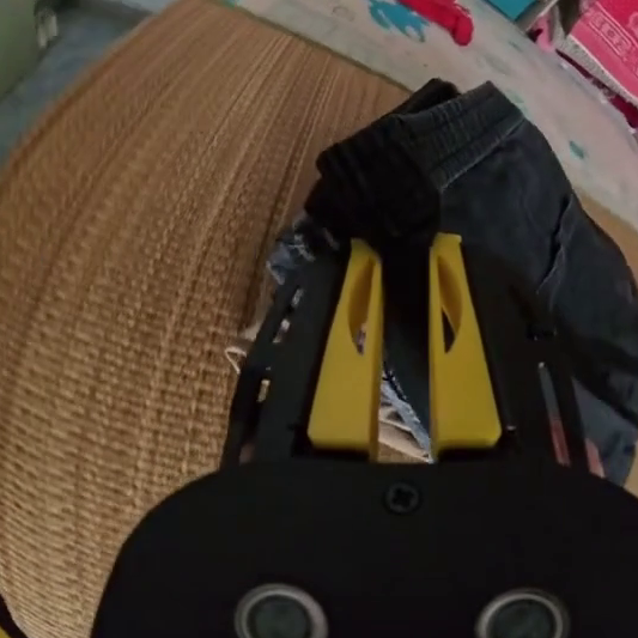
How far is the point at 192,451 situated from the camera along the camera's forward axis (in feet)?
1.366

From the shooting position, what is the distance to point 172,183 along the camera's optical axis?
0.494 m

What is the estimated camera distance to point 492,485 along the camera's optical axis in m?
0.050

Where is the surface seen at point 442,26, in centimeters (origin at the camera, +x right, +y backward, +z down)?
(44.3, -98.3, -119.1)

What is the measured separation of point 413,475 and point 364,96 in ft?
2.719

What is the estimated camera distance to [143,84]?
51.3 cm

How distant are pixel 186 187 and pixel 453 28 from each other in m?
1.316

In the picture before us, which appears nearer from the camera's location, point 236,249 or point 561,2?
point 236,249

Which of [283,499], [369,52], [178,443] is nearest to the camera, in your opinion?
[283,499]

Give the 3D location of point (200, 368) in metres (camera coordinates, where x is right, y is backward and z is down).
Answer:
(-0.157, -0.448, 0.067)

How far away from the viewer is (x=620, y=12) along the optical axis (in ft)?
2.867

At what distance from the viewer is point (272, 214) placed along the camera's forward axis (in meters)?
0.531

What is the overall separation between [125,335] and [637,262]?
4.986 ft

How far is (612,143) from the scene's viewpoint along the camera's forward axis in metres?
1.211

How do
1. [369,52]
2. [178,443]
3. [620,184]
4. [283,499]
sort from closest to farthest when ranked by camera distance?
[283,499], [178,443], [369,52], [620,184]

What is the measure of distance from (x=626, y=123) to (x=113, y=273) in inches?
116.71

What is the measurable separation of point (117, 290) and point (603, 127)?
2.311 meters

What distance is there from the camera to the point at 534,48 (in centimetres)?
132.9

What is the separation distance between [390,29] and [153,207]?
969mm

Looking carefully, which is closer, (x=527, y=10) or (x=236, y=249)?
(x=236, y=249)

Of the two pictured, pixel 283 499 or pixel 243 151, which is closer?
pixel 283 499

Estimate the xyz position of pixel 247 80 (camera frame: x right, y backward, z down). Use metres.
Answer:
(-0.177, -0.590, -0.469)

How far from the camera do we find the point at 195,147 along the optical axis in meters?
0.519
